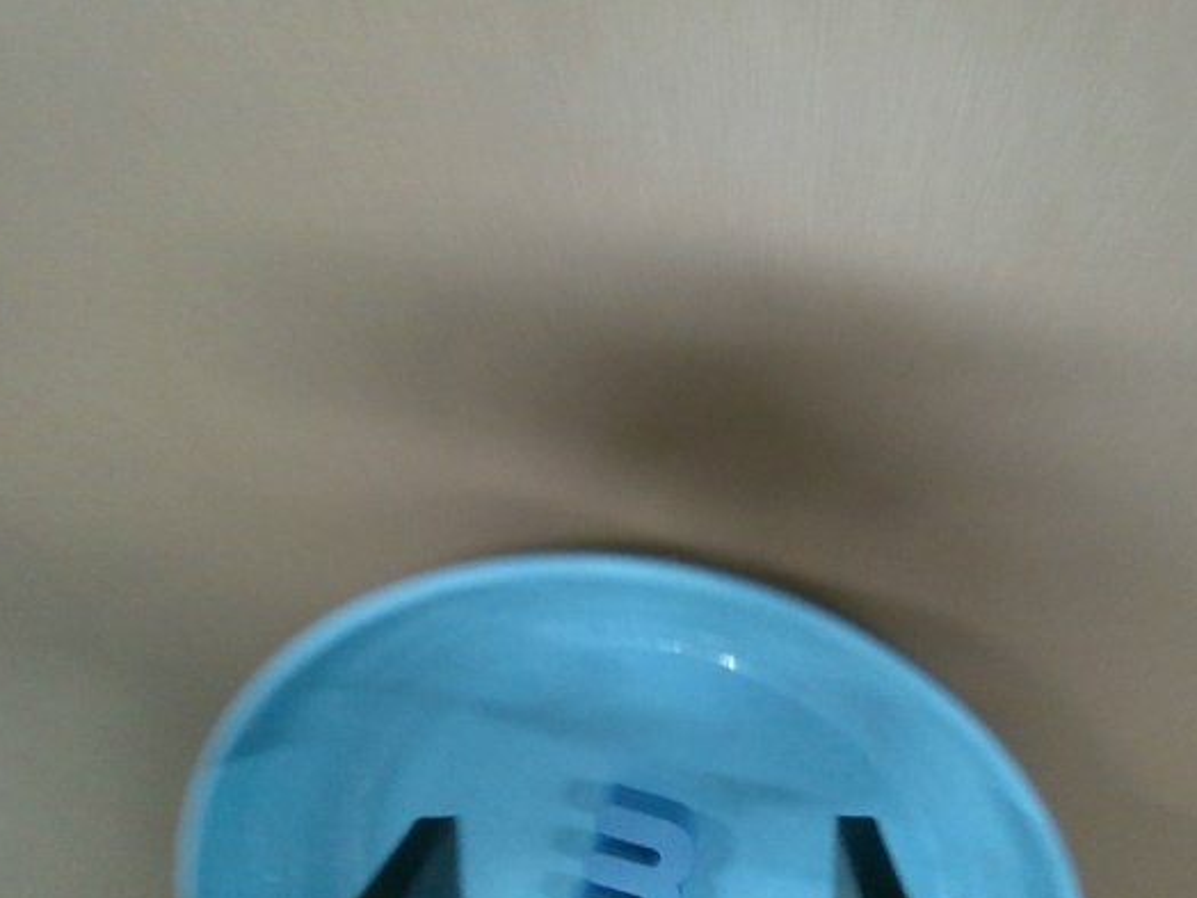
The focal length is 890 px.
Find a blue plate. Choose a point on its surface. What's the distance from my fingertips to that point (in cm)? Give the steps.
Where the fingertips would meet: pixel (646, 854), depth ≈ 16.4 cm
Blue plate: pixel (645, 736), depth ≈ 19.3 cm
Forward = object depth - fingertip depth = 19.3 - 16.4 = 2.9 cm
Right of the fingertips ≈ -0.2 cm
Down from the fingertips ≈ -1.5 cm
Straight-line distance = sqrt(forward^2 + right^2 + down^2) = sqrt(2.9^2 + (-0.2)^2 + (-1.5)^2) = 3.3 cm
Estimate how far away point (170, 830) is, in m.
0.224
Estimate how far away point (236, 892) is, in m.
0.205
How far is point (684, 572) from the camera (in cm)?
16.5
